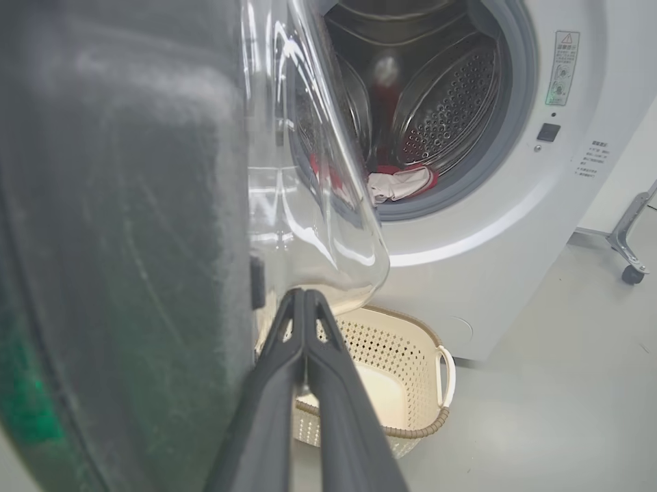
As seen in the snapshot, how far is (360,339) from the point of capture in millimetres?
579

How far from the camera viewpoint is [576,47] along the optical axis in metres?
0.35

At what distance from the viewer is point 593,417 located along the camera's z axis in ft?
2.32

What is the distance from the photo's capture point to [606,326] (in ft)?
3.26

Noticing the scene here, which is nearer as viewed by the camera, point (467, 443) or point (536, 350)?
point (467, 443)

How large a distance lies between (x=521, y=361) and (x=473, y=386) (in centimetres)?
17.7

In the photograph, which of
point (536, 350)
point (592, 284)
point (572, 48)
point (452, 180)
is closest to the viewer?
point (572, 48)

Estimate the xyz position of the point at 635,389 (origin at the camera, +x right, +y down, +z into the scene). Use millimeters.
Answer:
(735, 343, 815)

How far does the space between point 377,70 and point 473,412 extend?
0.69m

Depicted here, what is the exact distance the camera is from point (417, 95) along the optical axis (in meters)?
0.70

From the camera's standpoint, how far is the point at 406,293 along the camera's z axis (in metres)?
0.56

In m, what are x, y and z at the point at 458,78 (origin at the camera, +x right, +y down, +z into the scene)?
(0.251, -0.325, 0.679)

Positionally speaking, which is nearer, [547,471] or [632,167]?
[547,471]

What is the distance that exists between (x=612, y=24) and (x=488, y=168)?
173 mm

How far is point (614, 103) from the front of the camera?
377 millimetres

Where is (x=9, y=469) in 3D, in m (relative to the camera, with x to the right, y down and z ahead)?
(-0.409, 0.288, 0.365)

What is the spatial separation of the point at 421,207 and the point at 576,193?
0.18 metres

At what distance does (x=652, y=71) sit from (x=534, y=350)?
0.66m

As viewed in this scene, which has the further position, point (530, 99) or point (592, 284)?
point (592, 284)

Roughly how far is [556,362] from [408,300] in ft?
1.68

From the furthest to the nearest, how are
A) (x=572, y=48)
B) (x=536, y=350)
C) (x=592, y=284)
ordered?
1. (x=592, y=284)
2. (x=536, y=350)
3. (x=572, y=48)

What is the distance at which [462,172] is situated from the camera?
45.5 centimetres

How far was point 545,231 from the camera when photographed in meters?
0.47
